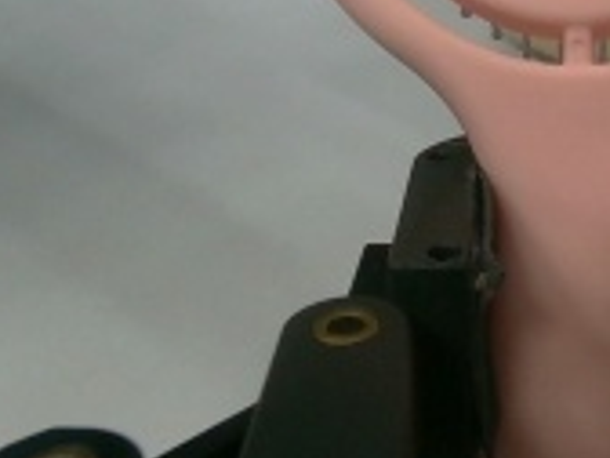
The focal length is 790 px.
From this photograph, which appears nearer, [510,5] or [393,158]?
[510,5]

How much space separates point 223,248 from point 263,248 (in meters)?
0.013

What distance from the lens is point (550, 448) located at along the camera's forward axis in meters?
0.073

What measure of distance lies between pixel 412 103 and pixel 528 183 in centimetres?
19.9

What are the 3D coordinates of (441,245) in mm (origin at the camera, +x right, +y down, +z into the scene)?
(11, 1, 65)

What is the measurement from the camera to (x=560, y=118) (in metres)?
0.070

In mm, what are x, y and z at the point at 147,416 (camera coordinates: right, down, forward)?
(-39, 48, 224)

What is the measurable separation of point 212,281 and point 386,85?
0.293 feet

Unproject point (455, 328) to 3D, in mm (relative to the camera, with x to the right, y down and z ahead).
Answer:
(12, 8, 63)

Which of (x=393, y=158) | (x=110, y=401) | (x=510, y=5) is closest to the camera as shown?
(x=510, y=5)

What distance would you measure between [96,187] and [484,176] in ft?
0.734

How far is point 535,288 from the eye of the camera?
0.236 ft

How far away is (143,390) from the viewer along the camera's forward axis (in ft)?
0.755

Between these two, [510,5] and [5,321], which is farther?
[5,321]

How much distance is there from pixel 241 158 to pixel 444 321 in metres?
0.213

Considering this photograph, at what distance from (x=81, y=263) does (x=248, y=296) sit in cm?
5.7

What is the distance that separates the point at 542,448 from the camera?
7.3cm

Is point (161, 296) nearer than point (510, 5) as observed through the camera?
No

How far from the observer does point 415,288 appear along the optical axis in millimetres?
63

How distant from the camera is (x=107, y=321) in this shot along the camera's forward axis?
247mm

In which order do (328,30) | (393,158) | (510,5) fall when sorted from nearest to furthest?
(510,5)
(393,158)
(328,30)

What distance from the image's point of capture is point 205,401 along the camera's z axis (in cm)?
22.2

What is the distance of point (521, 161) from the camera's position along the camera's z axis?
0.236 feet
